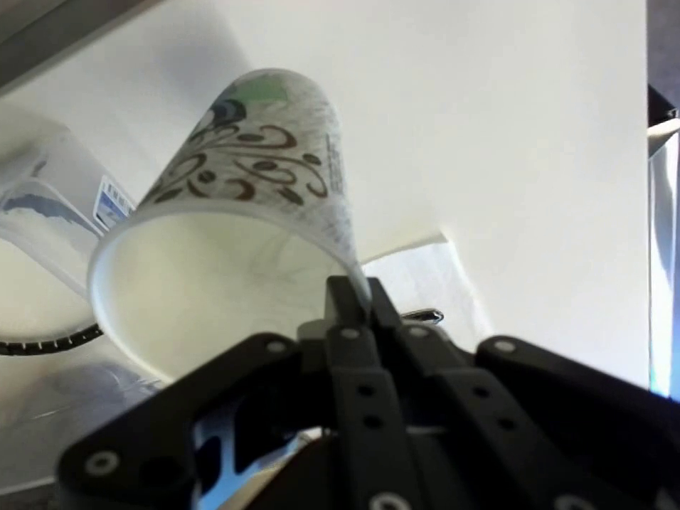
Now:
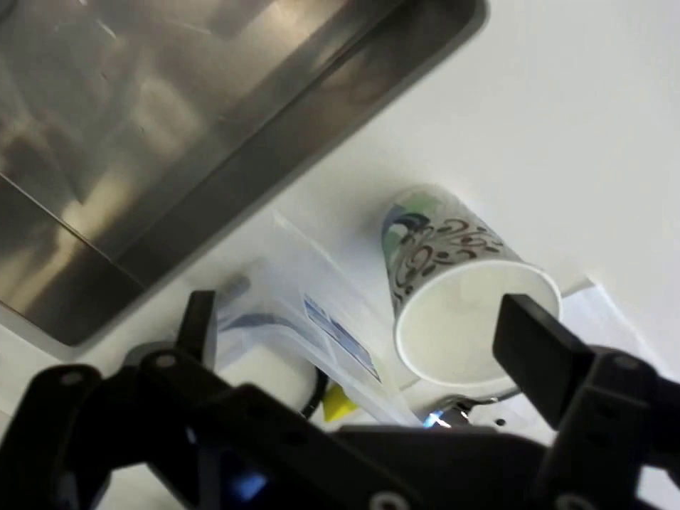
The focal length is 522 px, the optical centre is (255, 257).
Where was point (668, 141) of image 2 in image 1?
[565, 93]
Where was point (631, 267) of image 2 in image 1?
[488, 229]
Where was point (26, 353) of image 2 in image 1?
out of view
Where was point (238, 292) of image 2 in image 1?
[26, 167]
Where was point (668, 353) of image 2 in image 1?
[499, 322]
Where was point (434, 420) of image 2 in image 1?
hidden
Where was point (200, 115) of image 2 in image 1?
out of view
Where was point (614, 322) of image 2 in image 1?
[456, 283]
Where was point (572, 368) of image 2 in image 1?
on the gripper
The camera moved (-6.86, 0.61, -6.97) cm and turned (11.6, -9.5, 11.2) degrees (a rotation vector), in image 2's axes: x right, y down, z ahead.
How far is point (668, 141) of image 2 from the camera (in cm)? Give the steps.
Match in image 1: (565, 93)
Lens distortion: small
With the camera's turn undone = (565, 93) rotated by (-11.6, 9.5, -11.2) degrees = (641, 123)
Parallax in x = 641 - 668 = -27 px
Pixels from centre = 641 - 255 = 386 px
Depth = (focal length · move right - pixels from centre · move ahead) / parallax = (522 · (-6.86) - 386 · (-6.97)) / (-27) = (-3580.92 - (-2690.42)) / (-27) = -890.5 / (-27) = 33.0 cm
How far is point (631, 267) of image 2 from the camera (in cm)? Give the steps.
Match in image 1: (488, 229)
Lens distortion: small
With the camera's turn undone = (488, 229) rotated by (-11.6, 9.5, -11.2) degrees = (601, 279)
Parallax in x = 601 - 631 = -30 px
Pixels from centre = 601 - 255 = 346 px
Depth = (focal length · move right - pixels from centre · move ahead) / parallax = (522 · (-6.86) - 346 · (-6.97)) / (-30) = (-3580.92 - (-2411.62)) / (-30) = -1169.3 / (-30) = 39.0 cm
